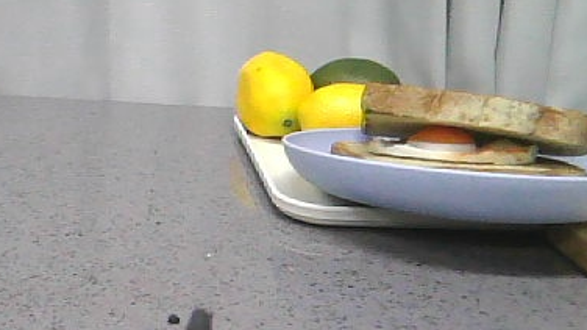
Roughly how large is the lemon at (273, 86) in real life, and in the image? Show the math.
Actual size ≈ 7.3 cm
Edge pixels: (264, 134), (281, 53)
Apparent size = √((281 - 264)² + (134 - 53)²) = 83 px
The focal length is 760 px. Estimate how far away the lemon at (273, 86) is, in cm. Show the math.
Depth = focal length × actual size / apparent size = 760 × 7.3 / 83 = 66.8 cm
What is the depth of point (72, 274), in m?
0.384
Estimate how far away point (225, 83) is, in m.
0.775
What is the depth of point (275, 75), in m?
0.630
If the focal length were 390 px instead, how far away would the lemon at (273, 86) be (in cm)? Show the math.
Depth = focal length × actual size / apparent size = 390 × 7.3 / 83 = 34.3 cm
